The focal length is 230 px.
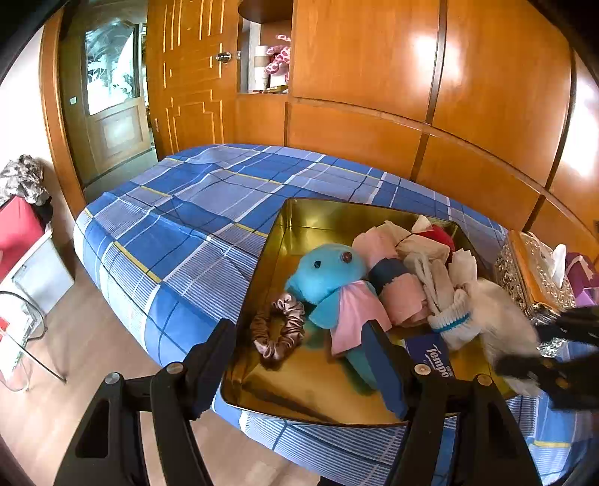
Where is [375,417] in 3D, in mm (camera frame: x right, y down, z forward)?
(69, 138, 161)

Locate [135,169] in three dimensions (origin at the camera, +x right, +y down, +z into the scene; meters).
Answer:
(-2.241, -1.267, 2.410)

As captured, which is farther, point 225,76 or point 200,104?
point 200,104

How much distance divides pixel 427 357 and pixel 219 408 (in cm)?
21.0

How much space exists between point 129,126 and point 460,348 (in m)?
3.792

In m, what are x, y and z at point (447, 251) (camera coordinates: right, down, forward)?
(0.186, -0.013, 0.243)

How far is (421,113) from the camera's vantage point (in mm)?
409

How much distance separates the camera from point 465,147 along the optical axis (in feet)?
1.306

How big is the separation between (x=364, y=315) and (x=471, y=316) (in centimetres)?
11.8

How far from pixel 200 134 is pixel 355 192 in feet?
4.122

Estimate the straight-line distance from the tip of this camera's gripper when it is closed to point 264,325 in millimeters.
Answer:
83

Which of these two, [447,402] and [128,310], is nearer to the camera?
[447,402]

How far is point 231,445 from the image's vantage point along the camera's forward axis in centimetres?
55.7

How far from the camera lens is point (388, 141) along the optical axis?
0.500 meters

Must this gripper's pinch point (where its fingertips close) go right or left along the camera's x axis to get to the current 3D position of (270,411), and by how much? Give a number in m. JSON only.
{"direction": "left", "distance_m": 0.023}

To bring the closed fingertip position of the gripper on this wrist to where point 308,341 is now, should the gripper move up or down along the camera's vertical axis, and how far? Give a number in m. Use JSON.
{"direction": "down", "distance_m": 0.045}

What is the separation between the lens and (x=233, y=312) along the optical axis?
0.771 feet

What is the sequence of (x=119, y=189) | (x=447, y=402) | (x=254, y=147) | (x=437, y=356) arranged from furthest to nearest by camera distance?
(x=254, y=147)
(x=119, y=189)
(x=437, y=356)
(x=447, y=402)

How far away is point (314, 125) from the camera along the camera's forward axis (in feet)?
1.859

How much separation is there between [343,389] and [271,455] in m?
0.641

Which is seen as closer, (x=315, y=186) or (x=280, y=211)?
(x=280, y=211)

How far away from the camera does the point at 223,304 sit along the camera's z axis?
0.242 metres

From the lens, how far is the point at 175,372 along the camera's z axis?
68 millimetres

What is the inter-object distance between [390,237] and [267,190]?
259 mm

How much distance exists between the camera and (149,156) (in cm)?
256.3

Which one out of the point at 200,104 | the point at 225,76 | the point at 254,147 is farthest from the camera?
the point at 200,104

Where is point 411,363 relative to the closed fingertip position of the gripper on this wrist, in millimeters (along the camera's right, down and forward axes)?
(46, 6, -53)
